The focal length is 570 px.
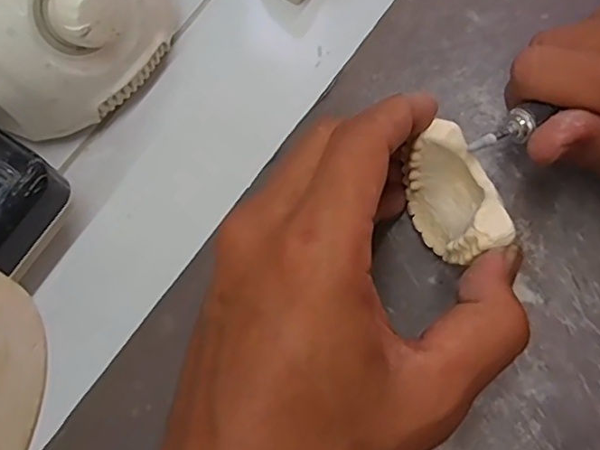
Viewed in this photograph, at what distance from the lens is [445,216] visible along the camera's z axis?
244 mm

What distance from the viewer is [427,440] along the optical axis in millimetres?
181

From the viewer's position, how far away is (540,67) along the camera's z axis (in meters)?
0.22

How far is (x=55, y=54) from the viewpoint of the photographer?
0.22 m

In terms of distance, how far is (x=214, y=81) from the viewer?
27.4 cm

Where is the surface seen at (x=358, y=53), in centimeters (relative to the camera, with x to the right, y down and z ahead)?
(3.0, -8.8, 28.1)

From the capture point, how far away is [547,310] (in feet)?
0.82

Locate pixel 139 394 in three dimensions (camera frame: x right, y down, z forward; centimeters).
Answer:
(-6.3, 6.5, 23.4)

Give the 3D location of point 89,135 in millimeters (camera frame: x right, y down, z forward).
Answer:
(-98, -43, 264)

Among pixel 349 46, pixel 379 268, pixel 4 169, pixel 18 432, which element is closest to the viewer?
pixel 18 432

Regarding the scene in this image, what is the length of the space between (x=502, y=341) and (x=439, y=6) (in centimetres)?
18.4

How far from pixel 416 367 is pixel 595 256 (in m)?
0.13

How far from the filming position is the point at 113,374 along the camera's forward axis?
0.782 feet

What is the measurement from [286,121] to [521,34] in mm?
133

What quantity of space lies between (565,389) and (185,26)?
0.795ft

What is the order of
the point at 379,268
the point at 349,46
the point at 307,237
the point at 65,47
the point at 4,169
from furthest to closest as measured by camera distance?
1. the point at 349,46
2. the point at 379,268
3. the point at 65,47
4. the point at 4,169
5. the point at 307,237

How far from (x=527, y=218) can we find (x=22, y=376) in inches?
8.92

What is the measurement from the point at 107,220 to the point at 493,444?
7.27 inches

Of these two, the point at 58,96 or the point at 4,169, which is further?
the point at 58,96

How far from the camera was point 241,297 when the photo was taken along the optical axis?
174mm

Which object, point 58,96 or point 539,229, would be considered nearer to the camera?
point 58,96

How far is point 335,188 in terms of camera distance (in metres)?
0.18

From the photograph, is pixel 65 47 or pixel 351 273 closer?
pixel 351 273
